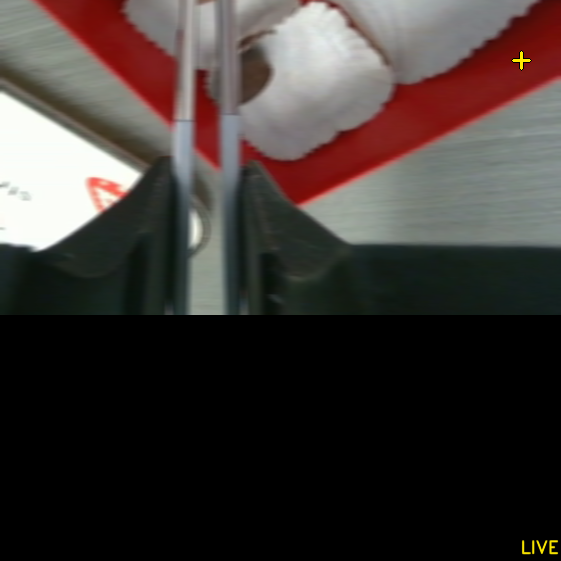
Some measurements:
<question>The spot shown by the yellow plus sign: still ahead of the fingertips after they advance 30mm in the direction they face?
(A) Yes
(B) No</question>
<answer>(A) Yes</answer>
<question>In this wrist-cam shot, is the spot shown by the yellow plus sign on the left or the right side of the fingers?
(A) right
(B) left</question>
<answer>(A) right</answer>
